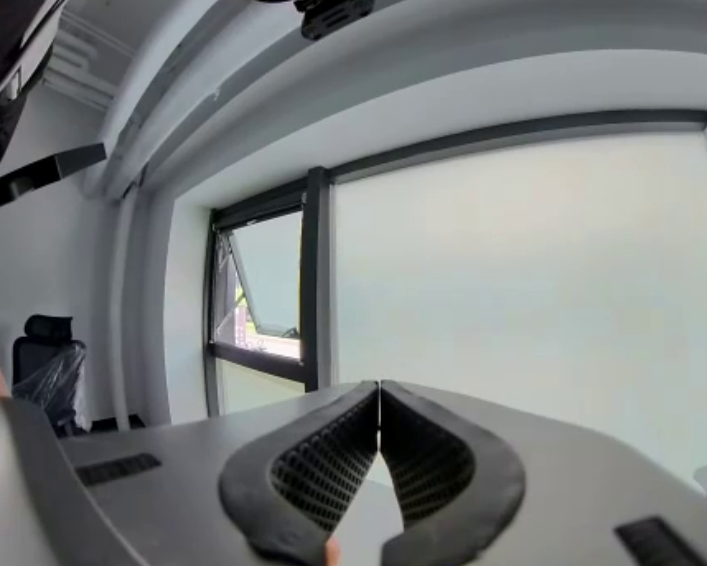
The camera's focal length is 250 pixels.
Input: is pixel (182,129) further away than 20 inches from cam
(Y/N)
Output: Y
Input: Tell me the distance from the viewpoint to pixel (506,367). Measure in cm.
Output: 70.5 centimeters
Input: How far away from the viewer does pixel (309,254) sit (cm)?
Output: 101.7 centimeters
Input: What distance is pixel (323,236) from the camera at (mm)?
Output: 1017 millimeters
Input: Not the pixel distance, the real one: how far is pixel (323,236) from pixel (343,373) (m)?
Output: 0.572 meters
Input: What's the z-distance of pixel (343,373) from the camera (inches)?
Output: 40.3 inches
